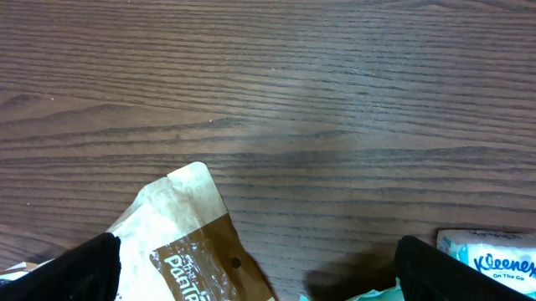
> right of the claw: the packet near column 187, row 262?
No.
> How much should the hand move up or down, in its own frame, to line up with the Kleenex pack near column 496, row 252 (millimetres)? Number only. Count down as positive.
38
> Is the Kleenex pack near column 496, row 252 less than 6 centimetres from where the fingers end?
No.
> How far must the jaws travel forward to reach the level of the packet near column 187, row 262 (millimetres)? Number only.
63
